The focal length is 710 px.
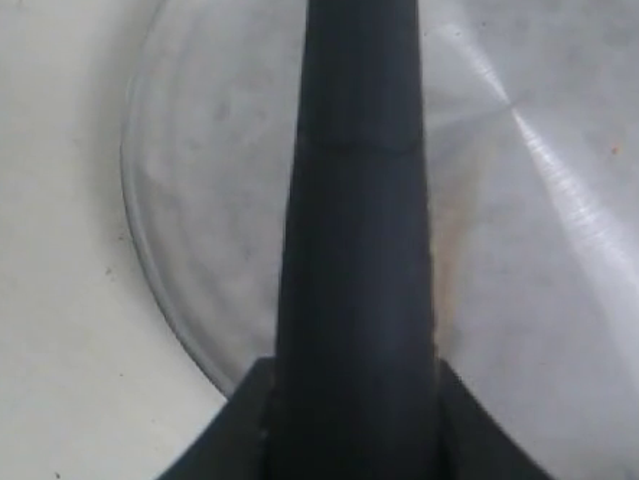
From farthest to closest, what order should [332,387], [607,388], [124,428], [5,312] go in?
[5,312], [124,428], [607,388], [332,387]

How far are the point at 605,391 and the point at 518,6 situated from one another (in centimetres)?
13.8

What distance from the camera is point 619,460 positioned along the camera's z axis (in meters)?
0.192

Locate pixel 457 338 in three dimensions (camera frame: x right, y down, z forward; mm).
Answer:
(42, 30, 216)

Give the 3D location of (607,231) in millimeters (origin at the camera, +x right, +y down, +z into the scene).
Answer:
(89, -3, 218)

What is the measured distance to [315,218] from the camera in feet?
0.300

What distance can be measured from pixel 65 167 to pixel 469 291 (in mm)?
155

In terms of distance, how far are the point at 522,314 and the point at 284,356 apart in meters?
0.143

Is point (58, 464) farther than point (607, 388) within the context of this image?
Yes

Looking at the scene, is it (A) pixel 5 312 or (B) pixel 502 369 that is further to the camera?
(A) pixel 5 312

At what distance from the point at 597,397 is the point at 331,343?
14.4 centimetres

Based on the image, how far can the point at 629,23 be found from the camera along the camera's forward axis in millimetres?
241

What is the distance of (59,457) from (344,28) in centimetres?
18.0

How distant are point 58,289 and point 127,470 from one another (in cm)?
6.7

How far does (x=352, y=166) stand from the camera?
93mm

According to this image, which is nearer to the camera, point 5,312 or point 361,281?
point 361,281

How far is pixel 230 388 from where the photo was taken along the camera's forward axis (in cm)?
21.4

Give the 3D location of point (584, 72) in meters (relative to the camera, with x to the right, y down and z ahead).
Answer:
(0.091, -0.057, 0.239)

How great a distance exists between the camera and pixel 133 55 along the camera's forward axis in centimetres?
28.1

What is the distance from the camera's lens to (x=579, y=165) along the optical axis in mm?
228

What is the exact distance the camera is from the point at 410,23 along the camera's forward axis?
0.354 ft

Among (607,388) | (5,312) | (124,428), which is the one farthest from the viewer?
(5,312)

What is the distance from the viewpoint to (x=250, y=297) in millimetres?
231
